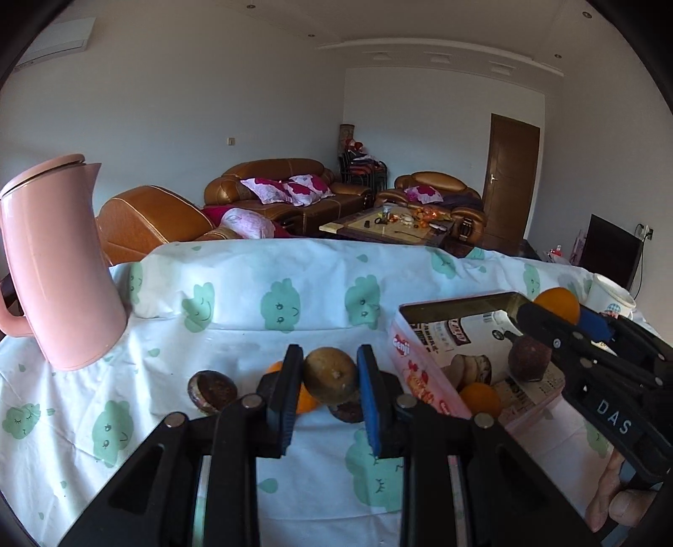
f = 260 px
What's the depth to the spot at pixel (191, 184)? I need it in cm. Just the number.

211.9

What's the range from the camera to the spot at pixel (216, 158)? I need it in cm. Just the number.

225.9

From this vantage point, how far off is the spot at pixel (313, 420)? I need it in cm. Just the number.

17.4

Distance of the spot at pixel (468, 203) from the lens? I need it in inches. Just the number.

122.5

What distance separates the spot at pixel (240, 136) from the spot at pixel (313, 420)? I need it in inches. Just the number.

119.1

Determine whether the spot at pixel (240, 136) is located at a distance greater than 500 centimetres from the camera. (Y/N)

N.

